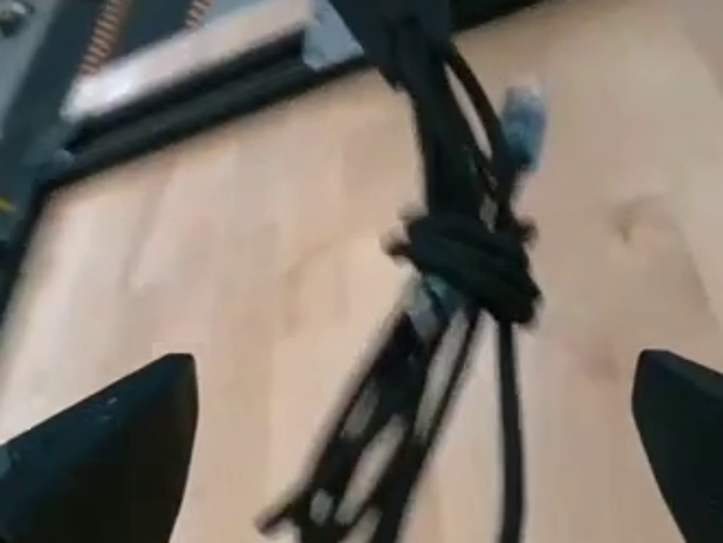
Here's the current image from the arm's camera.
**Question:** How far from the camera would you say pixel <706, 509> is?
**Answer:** Looking through the camera, pixel <706, 509> is about 8.9 centimeters away.

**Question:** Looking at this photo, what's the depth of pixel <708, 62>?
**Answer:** From the viewpoint of this photo, pixel <708, 62> is 42.7 centimeters away.

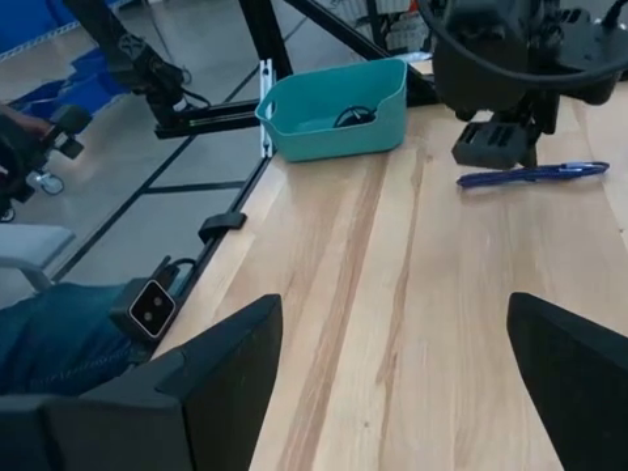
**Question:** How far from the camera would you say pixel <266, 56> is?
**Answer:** Looking through the camera, pixel <266, 56> is about 64.4 centimeters away.

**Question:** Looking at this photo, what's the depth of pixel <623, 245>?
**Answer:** From the viewpoint of this photo, pixel <623, 245> is 33.1 centimeters away.

